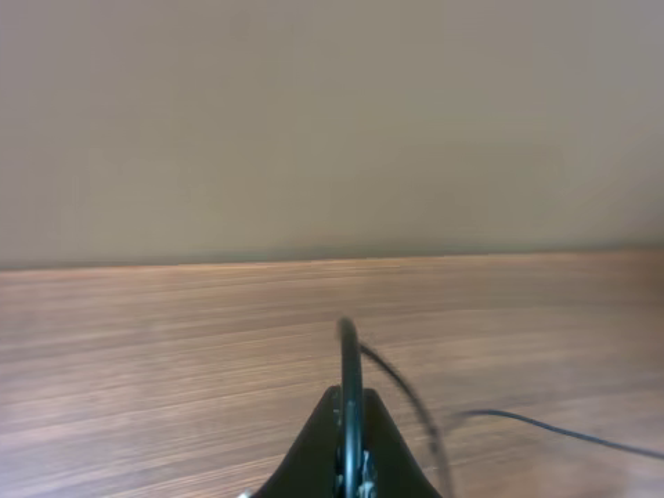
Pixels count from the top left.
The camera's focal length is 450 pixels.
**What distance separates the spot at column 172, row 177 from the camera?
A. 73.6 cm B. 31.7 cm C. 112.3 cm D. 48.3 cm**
D

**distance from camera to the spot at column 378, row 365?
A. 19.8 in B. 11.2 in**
A

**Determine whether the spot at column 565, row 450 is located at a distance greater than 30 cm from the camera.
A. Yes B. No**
A

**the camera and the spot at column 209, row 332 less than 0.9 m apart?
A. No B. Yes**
B

